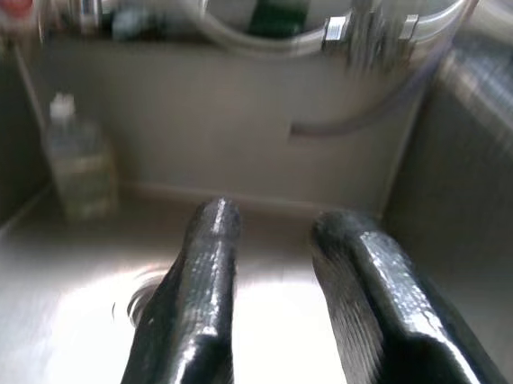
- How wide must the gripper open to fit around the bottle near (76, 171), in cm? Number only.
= 8.2
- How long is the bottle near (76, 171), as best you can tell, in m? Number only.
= 0.174
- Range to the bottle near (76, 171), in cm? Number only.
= 48.2
